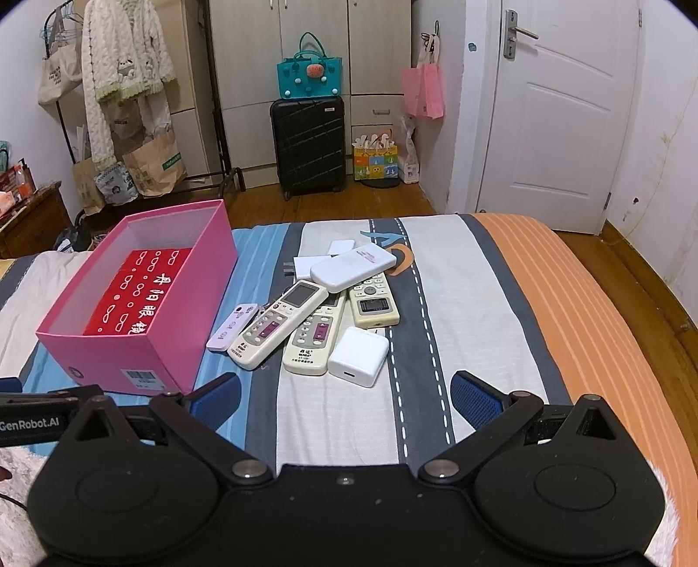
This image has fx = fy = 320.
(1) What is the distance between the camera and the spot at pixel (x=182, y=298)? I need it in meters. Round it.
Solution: ~0.33 meters
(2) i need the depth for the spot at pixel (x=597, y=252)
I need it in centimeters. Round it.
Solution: ~135 centimeters
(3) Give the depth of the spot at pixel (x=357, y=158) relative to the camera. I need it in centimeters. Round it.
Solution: ~169 centimeters
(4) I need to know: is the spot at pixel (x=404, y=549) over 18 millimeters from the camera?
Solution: Yes
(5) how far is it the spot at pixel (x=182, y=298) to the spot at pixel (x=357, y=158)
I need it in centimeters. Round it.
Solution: ~159 centimeters
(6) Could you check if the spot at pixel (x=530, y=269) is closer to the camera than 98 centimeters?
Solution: Yes
